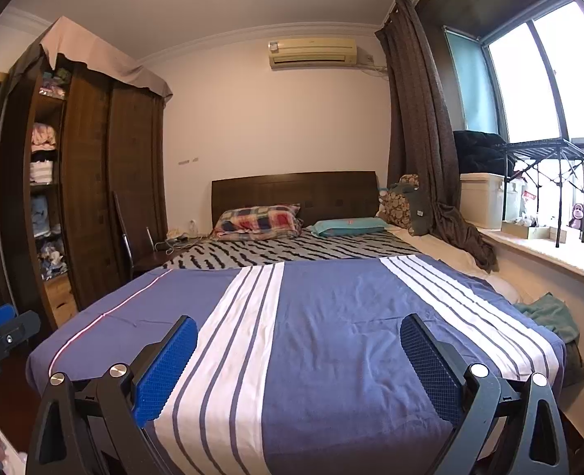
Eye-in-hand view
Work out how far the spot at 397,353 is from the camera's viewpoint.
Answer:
It's about 0.44 m away.
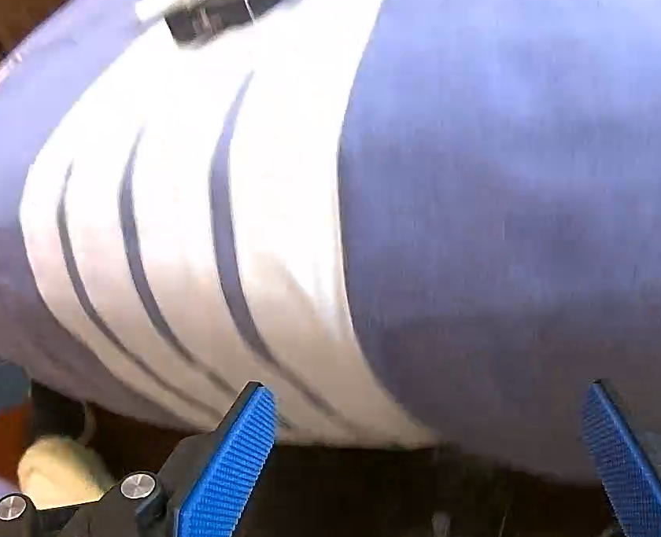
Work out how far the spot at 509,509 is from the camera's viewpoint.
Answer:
It's about 0.46 m away.
